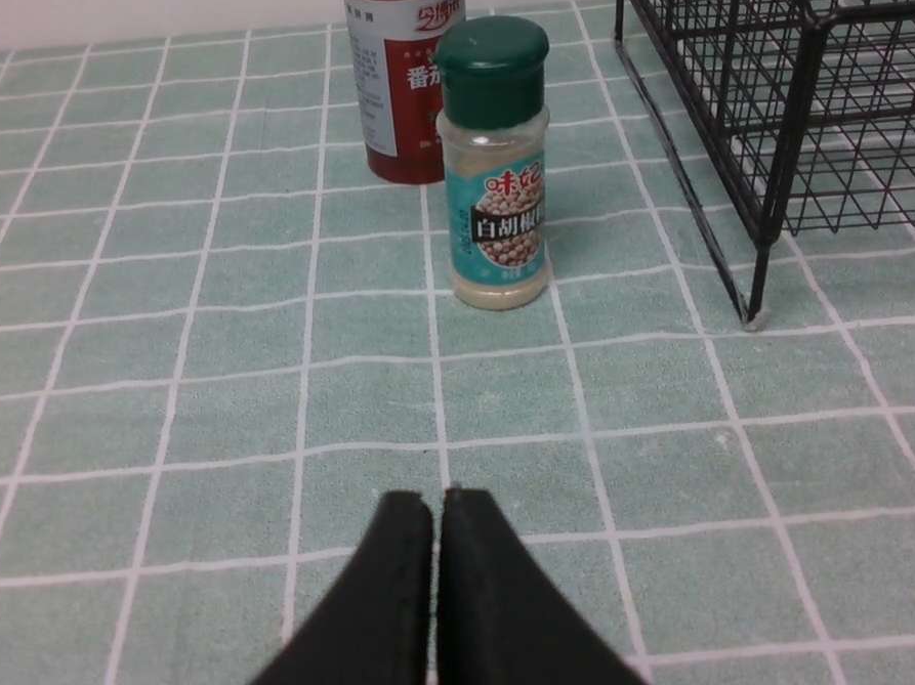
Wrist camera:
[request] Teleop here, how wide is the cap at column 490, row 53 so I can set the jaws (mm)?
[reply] 33mm
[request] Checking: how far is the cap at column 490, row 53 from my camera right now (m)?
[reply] 0.29m
